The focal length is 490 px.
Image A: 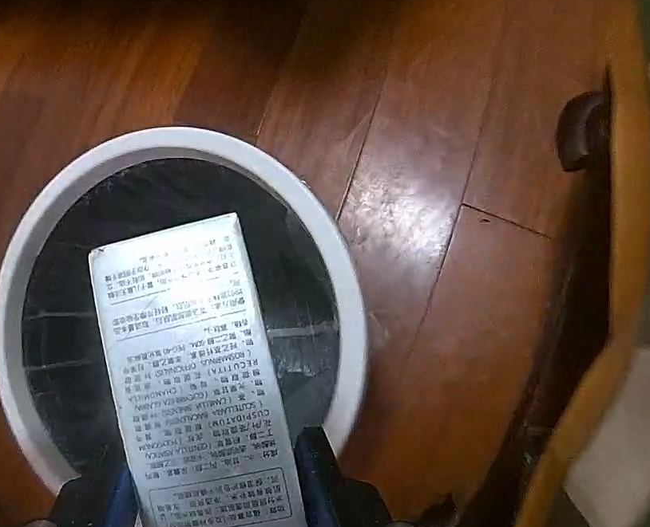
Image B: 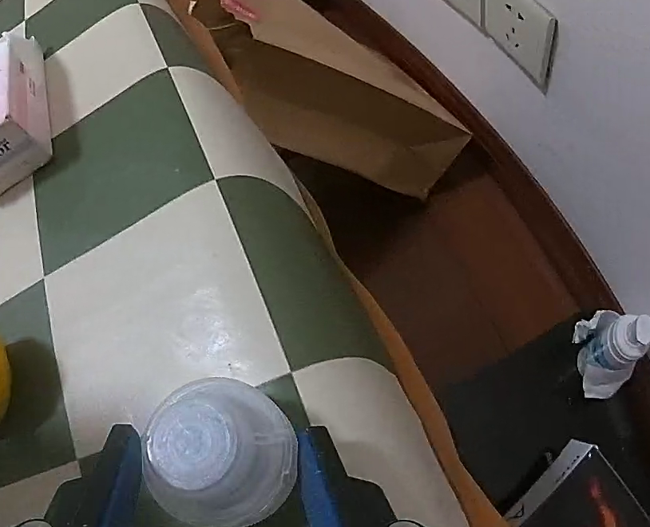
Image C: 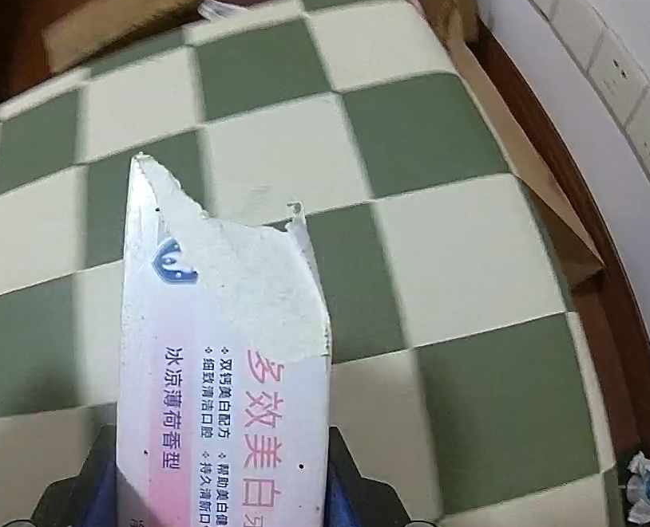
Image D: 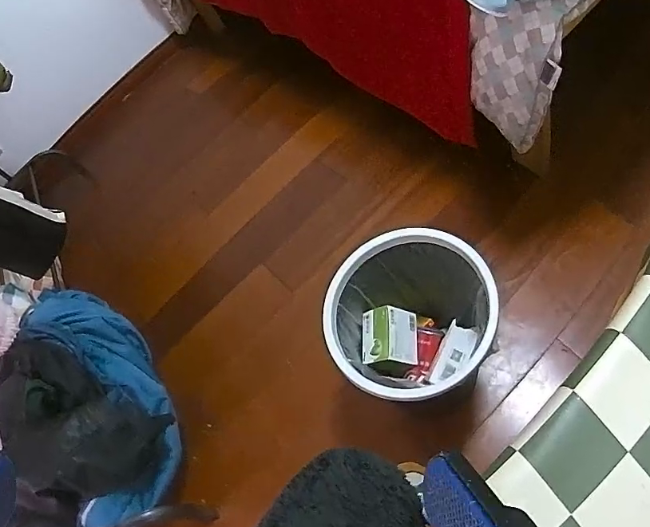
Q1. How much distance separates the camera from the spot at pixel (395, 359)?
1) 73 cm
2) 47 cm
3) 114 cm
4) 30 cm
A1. 1) 73 cm

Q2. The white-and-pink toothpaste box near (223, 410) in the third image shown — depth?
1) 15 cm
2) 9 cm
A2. 2) 9 cm

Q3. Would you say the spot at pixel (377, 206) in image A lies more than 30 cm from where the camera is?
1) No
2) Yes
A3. 2) Yes

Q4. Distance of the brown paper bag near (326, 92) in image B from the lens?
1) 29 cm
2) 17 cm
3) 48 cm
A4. 3) 48 cm

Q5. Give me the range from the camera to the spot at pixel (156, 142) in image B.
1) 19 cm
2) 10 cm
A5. 1) 19 cm

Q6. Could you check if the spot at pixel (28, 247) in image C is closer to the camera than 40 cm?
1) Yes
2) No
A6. 1) Yes

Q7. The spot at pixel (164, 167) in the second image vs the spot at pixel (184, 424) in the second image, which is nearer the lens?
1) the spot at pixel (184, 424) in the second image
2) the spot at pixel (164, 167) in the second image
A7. 1) the spot at pixel (184, 424) in the second image

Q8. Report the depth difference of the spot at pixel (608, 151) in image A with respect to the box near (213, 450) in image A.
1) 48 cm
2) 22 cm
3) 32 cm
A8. 3) 32 cm

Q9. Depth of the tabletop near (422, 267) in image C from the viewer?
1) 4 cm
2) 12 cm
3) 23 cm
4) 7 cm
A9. 3) 23 cm

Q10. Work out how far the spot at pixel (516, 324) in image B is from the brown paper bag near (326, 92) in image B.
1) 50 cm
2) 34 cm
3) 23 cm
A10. 2) 34 cm

